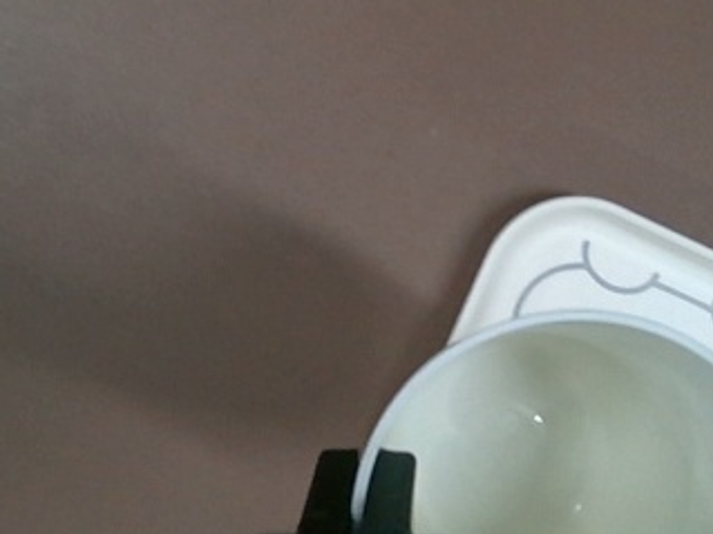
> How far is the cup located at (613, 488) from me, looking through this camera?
0.196 metres.
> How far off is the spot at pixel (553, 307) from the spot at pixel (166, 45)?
0.155 metres.
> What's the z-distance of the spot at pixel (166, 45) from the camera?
0.287 metres.
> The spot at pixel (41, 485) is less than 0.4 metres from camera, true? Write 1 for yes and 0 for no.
1
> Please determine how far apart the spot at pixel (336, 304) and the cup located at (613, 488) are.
0.120 metres.
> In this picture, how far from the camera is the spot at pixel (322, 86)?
0.288 metres.
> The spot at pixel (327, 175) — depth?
0.289 metres.
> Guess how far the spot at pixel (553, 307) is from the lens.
0.286 metres.
